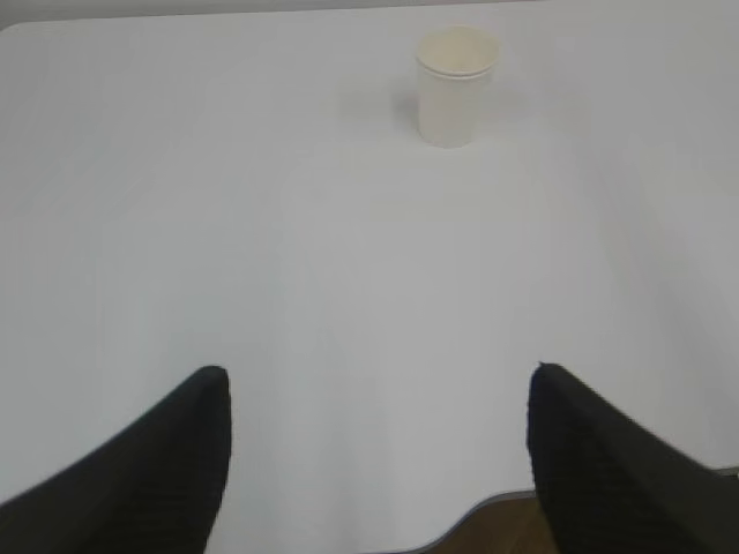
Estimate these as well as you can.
Which one is less deep in the scene, the paper cup located at (457,85) or pixel (553,42)?
Answer:
The paper cup located at (457,85) sits closer.
how much further back is pixel (214,212) compared to pixel (420,366)
Use cm. Roughly is fine.
Answer:
Pixel (214,212) is farther by 9 cm.
quick q: pixel (445,524) farther from cam than pixel (560,308)?
Answer:
no
Estimate how far pixel (681,294) lies from the paper cup located at (457,85) in the physical scene. Use cm. Roughly is fine.
Answer:
My estimate is 24 cm.
Let me know the depth of pixel (681,294). Use cm. Roughly is fine.
Answer:
Estimated at 43 cm.
Find the distance between pixel (691,380) and the camera. Use cm. Roughly is fine.
Answer:
I'd say 39 cm.
Estimate how far pixel (553,42) lies from pixel (691,380) in the physical scene. Use cm. Roughly is fine.
Answer:
They're about 42 cm apart.
Find the real distance, not the image one, between pixel (445,524) and pixel (560,308). Use cm. Roughly is fine.
Answer:
18 cm or so.
